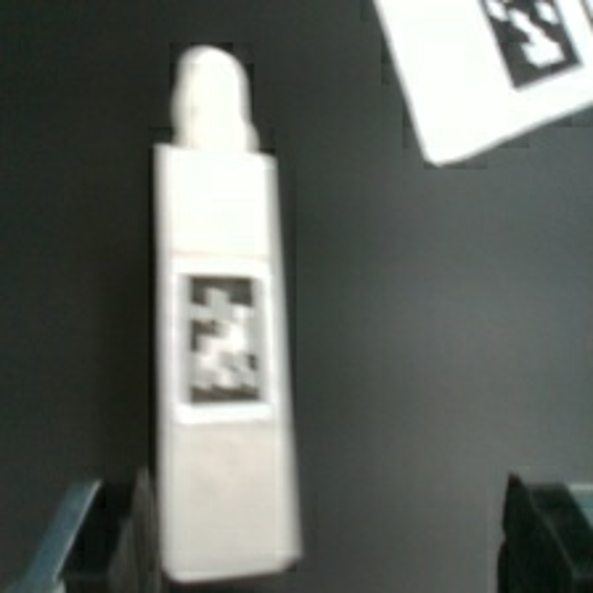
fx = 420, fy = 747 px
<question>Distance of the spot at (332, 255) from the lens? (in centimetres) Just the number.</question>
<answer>18.4</answer>
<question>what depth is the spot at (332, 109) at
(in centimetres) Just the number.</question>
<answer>19.9</answer>
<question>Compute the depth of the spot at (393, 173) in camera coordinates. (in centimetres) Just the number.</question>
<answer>19.7</answer>
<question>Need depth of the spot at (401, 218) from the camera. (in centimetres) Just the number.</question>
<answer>19.3</answer>
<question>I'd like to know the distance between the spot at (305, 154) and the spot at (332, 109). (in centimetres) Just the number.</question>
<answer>2.0</answer>
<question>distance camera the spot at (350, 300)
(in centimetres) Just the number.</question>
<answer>18.2</answer>
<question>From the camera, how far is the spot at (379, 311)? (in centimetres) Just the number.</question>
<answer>18.3</answer>
